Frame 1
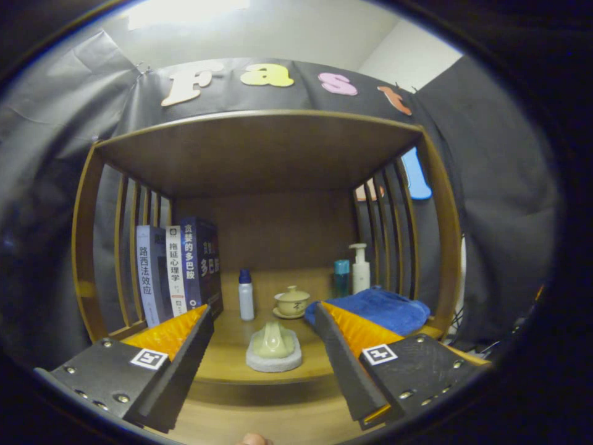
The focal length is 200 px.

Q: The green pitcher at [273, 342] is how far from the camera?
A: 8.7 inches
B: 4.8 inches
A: A
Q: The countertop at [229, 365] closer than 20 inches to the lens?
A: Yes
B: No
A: A
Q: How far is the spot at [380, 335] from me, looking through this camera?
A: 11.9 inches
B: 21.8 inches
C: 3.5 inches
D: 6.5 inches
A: C
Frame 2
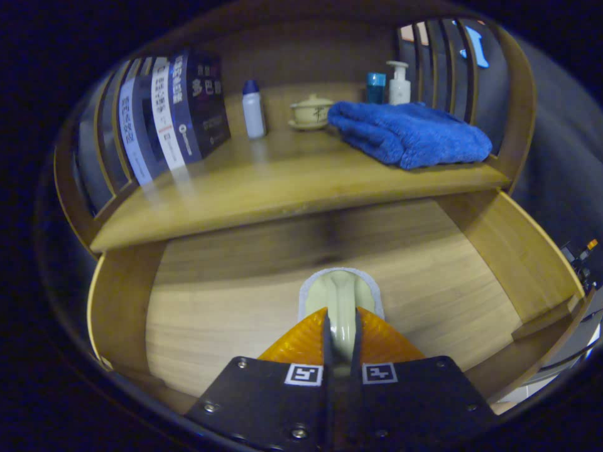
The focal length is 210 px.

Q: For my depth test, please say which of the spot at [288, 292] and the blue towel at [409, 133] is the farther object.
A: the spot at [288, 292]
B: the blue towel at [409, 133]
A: A
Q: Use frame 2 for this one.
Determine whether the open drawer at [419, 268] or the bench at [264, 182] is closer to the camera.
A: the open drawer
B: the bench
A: B
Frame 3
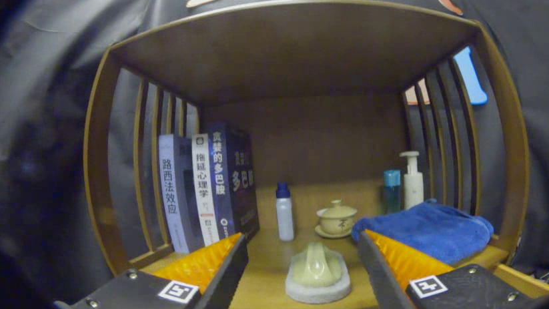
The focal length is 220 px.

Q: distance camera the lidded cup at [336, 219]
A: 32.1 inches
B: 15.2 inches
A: B
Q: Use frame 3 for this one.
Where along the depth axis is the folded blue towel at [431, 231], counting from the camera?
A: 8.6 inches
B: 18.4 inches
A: A
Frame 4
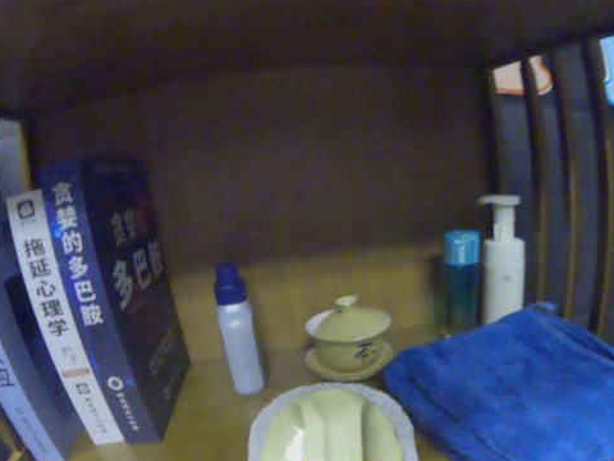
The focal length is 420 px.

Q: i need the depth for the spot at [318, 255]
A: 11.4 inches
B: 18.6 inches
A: B
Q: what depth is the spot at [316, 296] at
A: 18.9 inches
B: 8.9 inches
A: A
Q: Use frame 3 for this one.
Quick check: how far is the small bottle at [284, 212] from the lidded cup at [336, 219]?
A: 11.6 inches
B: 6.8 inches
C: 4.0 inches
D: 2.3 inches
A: C
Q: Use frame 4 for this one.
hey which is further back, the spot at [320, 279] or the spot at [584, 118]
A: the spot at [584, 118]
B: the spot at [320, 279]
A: B
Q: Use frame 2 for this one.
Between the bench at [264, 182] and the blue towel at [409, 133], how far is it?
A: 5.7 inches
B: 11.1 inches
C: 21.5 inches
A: A
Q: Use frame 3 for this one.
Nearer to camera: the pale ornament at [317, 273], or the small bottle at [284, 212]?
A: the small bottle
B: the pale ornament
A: B
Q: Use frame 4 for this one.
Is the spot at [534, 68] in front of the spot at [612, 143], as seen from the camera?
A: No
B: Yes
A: A
